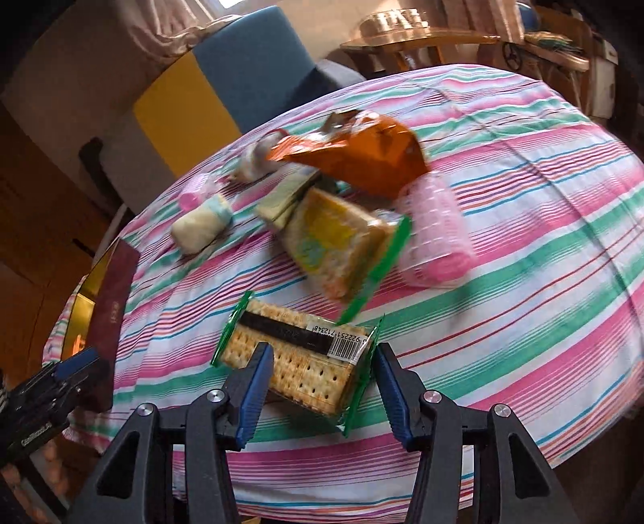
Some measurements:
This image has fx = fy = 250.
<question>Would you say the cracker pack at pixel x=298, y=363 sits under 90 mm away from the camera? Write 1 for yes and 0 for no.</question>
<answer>0</answer>
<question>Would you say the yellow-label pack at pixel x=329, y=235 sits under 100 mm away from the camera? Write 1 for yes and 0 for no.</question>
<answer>0</answer>
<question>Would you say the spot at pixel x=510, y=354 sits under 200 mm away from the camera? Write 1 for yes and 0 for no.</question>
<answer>1</answer>
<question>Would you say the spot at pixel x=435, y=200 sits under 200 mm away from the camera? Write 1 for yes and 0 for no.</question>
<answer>1</answer>
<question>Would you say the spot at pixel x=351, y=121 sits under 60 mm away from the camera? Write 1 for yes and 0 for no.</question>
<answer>0</answer>
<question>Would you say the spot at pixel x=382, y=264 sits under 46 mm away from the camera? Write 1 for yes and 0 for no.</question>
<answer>0</answer>
